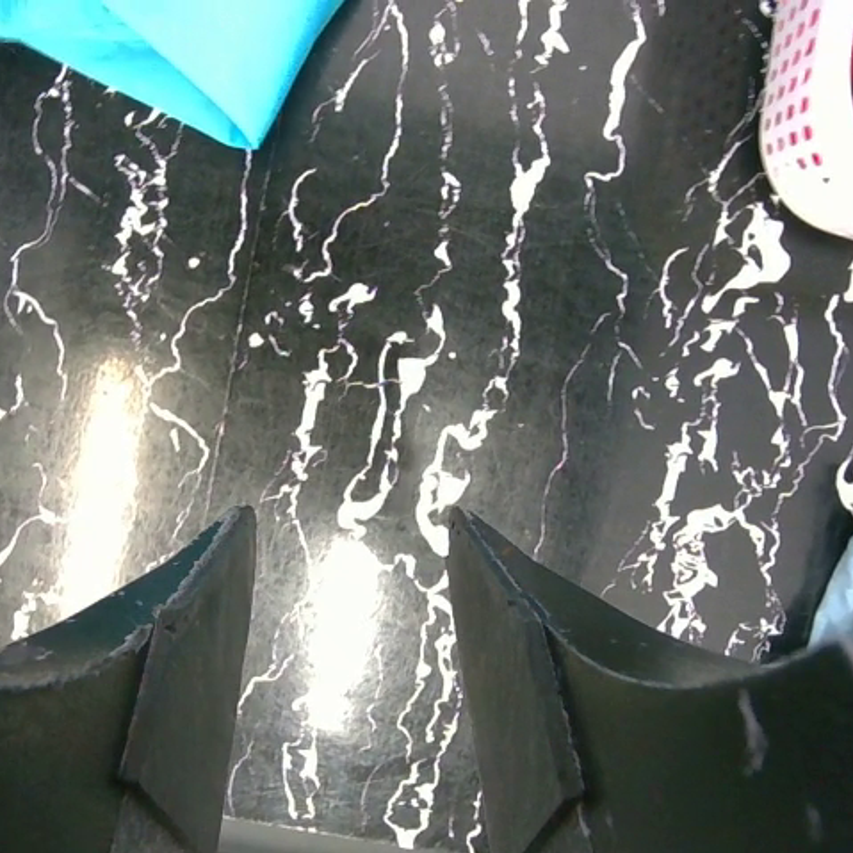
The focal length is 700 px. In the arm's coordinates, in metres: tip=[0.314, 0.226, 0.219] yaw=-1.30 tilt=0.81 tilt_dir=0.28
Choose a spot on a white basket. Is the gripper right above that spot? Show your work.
White basket: at (821, 168)
Going straight down, the gripper lands at: (356, 449)
Offset right in the picture ≈ 0.195 m
Offset up in the picture ≈ 0.122 m
Picture right, in the arm's axes = (cos(yaw), sin(yaw)) = (cos(-1.30), sin(-1.30)) = (0.267, -0.964)
Picture up, in the arm's axes = (-sin(yaw), cos(yaw)) = (0.964, 0.267)
Move = offset right · picture right + offset up · picture up = 0.195 · (0.267, -0.964) + 0.122 · (0.964, 0.267) = (0.170, -0.155) m
Target = tip + move = (0.314, 0.226) + (0.170, -0.155) = (0.484, 0.071) m
Length of the move = √(0.170² + (-0.155)²) = 0.230 m
Lined up (within 0.02 m)? 0.230 ≥ 0.02, so no
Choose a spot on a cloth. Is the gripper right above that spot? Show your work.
Cloth: at (216, 63)
Going straight down, the gripper lands at: (356, 449)
Offset right in the picture ≈ -0.059 m
Offset up in the picture ≈ 0.171 m
Picture right, in the arm's axes = (cos(yaw), sin(yaw)) = (cos(-1.30), sin(-1.30)) = (0.267, -0.964)
Picture up, in the arm's axes = (-sin(yaw), cos(yaw)) = (0.964, 0.267)
Move = offset right · picture right + offset up · picture up = -0.059 · (0.267, -0.964) + 0.171 · (0.964, 0.267) = (0.149, 0.103) m
Target = tip + move = (0.314, 0.226) + (0.149, 0.103) = (0.463, 0.329) m
Length of the move = √(0.149² + 0.103²) = 0.181 m
Lined up (within 0.02 m)? 0.181 ≥ 0.02, so no
